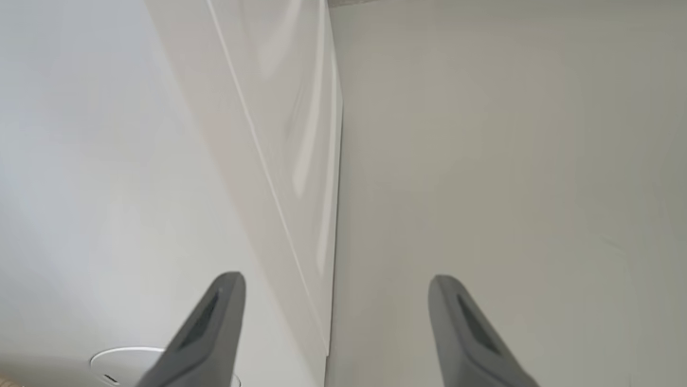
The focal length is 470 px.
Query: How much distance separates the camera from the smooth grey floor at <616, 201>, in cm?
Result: 47.7
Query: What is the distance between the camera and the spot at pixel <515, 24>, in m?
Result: 0.750
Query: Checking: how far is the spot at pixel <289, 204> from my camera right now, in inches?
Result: 10.9
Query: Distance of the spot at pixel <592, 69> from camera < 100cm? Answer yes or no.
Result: Yes.
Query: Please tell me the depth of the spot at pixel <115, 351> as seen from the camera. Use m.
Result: 0.284
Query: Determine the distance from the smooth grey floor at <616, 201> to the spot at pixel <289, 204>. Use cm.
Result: 36.5
